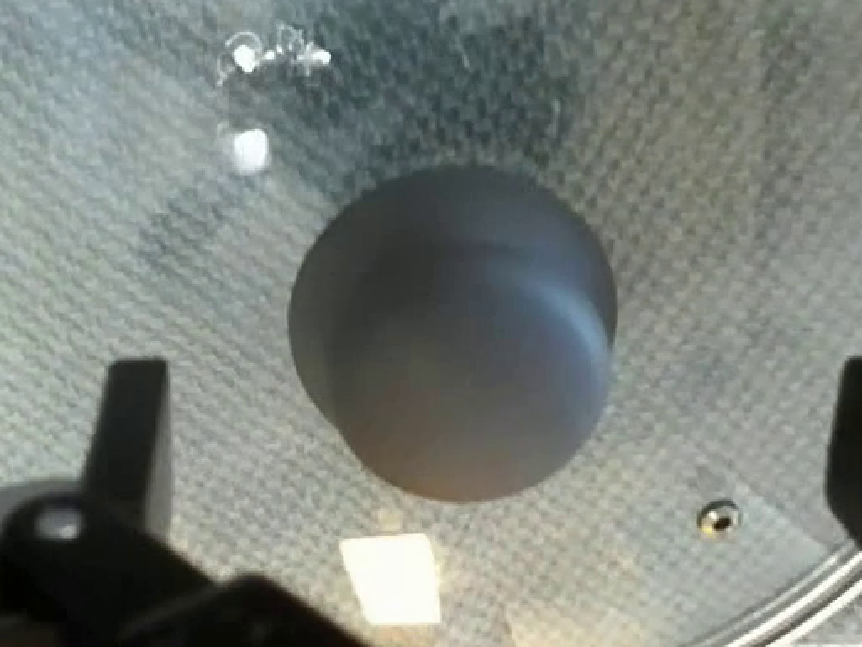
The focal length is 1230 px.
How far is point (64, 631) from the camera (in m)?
0.105
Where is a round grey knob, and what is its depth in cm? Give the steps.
Pixel: (451, 291)
Opposite edges: (452, 168), (452, 501)
Span in the image = 501 - 168 = 333 px
Physical span ~ 5.9 cm
Depth = focal length * physical span / span in the image = 1230 * 5.9 / 333 = 21.8 cm
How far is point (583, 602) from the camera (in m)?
0.306
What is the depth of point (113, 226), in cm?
26.7
